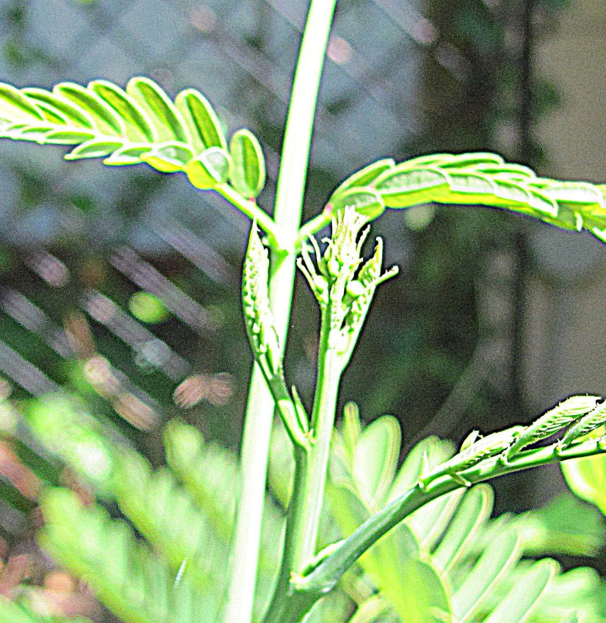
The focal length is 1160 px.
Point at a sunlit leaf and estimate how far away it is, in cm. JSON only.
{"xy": [246, 164], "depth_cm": 16.7}
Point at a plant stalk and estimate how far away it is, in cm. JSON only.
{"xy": [308, 476], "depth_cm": 14.1}
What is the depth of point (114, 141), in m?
0.16
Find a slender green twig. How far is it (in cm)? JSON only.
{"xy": [251, 212], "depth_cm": 15.9}
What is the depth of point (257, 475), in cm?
15.6
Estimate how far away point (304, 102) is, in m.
0.17
